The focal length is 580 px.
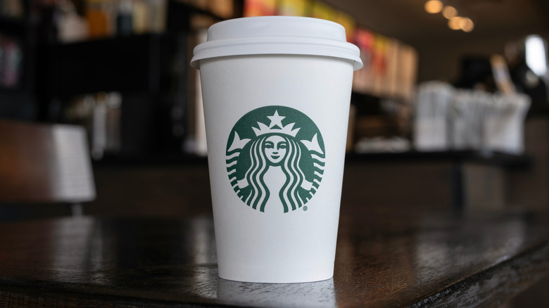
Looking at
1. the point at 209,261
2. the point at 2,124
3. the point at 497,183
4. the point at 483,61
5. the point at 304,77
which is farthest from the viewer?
the point at 483,61

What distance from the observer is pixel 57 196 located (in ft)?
4.79

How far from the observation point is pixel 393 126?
5.50 m

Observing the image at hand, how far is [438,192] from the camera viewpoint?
2184 mm

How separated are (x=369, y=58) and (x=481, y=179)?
2.95 metres

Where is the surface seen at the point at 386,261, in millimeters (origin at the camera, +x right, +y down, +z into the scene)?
(107, 103, 551)

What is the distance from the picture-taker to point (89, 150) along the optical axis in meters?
3.05

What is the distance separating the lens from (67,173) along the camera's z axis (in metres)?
1.51

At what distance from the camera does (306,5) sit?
468 centimetres

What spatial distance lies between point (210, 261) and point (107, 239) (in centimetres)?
25

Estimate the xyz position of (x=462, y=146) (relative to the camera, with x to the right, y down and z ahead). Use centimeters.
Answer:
(82, -3, 250)

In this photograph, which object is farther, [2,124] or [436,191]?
[436,191]

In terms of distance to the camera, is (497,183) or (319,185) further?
(497,183)

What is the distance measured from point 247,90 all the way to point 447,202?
187 cm

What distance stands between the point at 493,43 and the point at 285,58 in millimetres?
6717

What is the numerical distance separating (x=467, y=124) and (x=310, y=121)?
2.21 metres

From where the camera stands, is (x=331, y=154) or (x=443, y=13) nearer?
(x=331, y=154)

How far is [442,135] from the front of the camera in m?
2.52

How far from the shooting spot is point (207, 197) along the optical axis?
100 inches

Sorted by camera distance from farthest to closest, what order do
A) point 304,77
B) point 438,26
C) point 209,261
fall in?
point 438,26 → point 209,261 → point 304,77

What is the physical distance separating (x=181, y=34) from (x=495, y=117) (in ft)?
5.31

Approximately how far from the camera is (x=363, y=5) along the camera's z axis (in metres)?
5.93

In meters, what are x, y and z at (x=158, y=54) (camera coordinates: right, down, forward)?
(-0.60, -0.51, 2.97)
